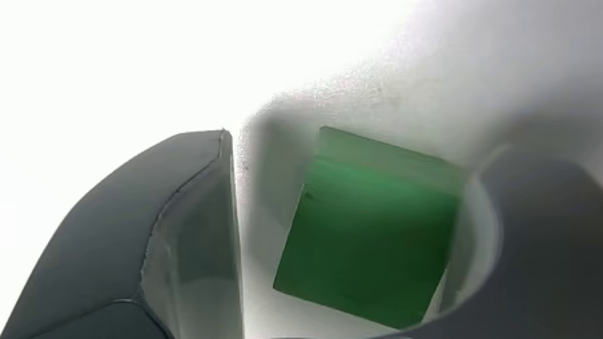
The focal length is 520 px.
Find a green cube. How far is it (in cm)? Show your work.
Position in the image: (369, 227)
Edges: (297, 207), (448, 253)
Apparent span = √((448 - 297)² + (253 - 207)²) = 158 px
True span ≈ 3.8 cm
Distance = focal length · true span / apparent span = 520 · 3.8 / 158 = 12.5 cm
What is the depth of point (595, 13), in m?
0.138
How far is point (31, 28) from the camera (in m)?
0.175
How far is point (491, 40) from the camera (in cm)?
14.5
